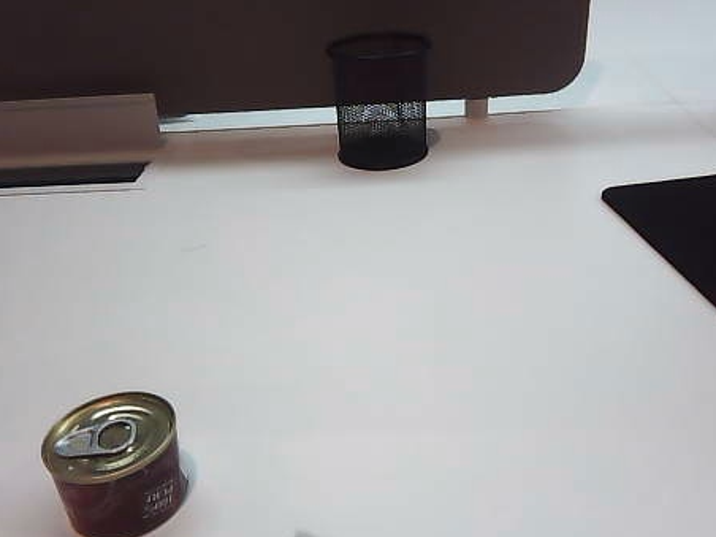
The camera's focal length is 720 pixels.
The distance from the camera to point (81, 382) comes out to 15.6 in.
The picture puts point (18, 152) at a depth of 29.0 in.
The difference in camera distance, point (374, 26) minus point (575, 468), is 15.1 in.
The estimated distance from point (374, 26) to point (414, 518) is 20.6 in.
The range from the camera to point (510, 227) is 20.7 in.
From the viewpoint of this photo, point (414, 518) is 11.7 in away.
